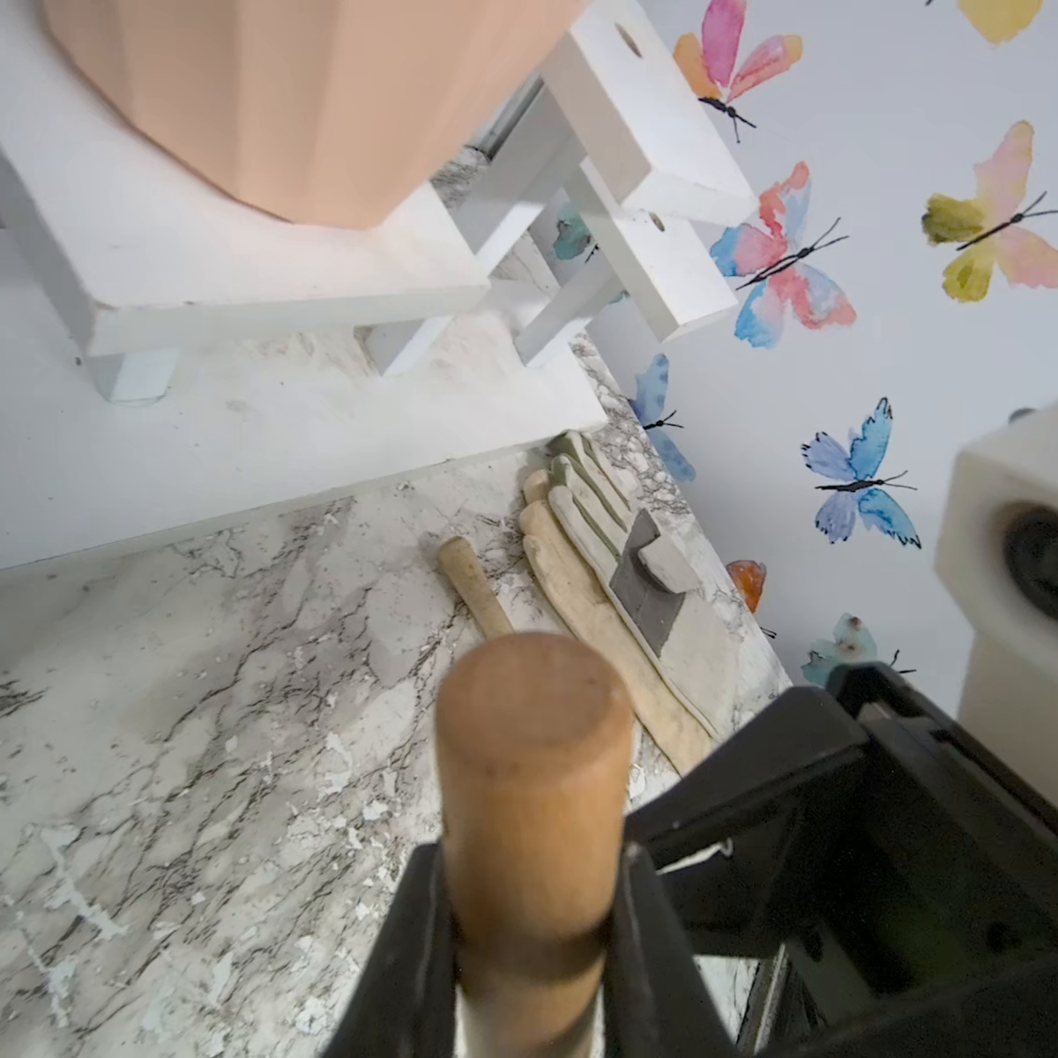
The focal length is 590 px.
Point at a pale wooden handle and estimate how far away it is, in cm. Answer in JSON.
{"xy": [540, 736], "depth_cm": 5.8}
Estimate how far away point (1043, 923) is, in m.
0.09
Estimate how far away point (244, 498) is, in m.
0.30
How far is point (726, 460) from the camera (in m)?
0.71
